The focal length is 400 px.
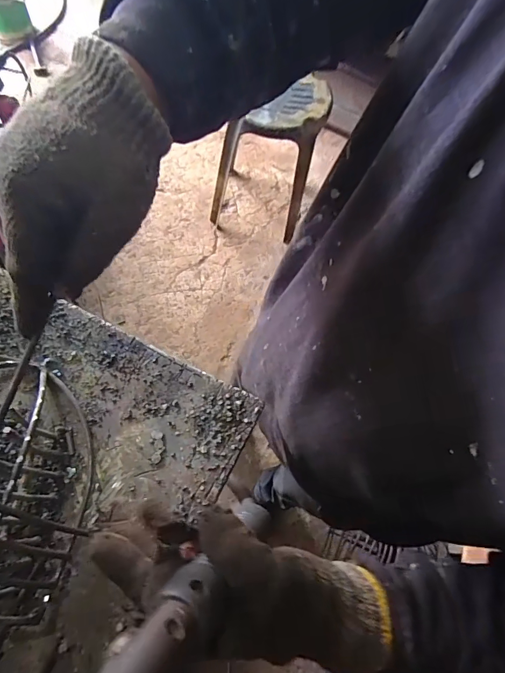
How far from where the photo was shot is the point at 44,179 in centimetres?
18.9

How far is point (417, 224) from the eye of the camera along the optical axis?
21.5 centimetres

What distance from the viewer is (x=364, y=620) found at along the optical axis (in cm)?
22.7

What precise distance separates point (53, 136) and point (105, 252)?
0.059 metres

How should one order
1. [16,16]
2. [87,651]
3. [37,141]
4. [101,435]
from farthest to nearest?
[16,16] > [101,435] > [87,651] > [37,141]

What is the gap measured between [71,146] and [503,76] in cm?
17.7

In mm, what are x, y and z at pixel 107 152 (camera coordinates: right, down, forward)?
(-77, -88, 202)

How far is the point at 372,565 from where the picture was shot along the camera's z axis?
27.7 centimetres

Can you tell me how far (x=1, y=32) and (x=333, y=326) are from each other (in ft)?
8.014

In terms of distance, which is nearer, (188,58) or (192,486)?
(188,58)

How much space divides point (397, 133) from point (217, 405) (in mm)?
235

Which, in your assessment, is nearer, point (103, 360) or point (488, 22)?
point (488, 22)

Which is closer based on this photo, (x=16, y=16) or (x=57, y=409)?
(x=57, y=409)

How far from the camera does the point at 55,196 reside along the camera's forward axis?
0.193 meters

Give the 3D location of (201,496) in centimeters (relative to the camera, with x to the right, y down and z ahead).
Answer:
(-4.9, 14.2, 32.0)

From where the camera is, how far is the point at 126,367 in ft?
1.200

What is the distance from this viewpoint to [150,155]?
8.84 inches

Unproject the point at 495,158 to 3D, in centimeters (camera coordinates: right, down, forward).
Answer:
(8.9, -6.5, 18.8)

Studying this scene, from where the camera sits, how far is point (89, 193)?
0.660 feet

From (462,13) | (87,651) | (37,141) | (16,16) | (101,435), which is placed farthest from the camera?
(16,16)

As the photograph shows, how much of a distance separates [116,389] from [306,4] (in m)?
0.300

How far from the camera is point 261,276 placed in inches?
62.19

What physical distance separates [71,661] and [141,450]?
0.169 m
